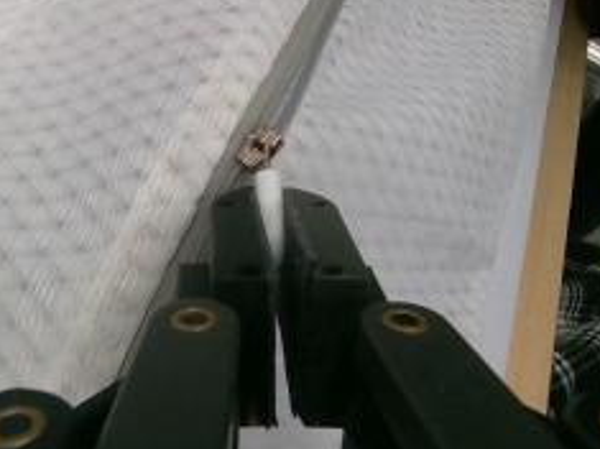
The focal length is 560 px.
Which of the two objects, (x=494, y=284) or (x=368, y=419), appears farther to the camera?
(x=494, y=284)

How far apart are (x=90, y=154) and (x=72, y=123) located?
0.038 ft

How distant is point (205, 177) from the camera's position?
15.6 centimetres

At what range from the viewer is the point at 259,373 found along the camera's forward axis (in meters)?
0.09

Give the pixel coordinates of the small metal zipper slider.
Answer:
(261, 146)

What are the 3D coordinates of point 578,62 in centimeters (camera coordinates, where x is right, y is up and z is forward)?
(14.2, 8.3, 30.9)

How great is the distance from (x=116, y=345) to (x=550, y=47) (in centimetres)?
26.0

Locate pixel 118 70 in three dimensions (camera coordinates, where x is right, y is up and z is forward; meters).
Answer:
(-0.055, 0.047, 0.165)

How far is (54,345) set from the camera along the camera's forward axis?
12.7cm

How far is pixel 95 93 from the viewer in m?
0.16

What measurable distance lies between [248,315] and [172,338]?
0.02 metres

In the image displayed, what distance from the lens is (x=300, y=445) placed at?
0.14 meters

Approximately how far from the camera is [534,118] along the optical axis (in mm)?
257

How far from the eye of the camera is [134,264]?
14.5cm

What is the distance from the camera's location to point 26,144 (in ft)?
0.48

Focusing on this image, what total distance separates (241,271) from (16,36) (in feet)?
0.42

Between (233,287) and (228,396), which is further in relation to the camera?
(233,287)

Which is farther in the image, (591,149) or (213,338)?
(591,149)
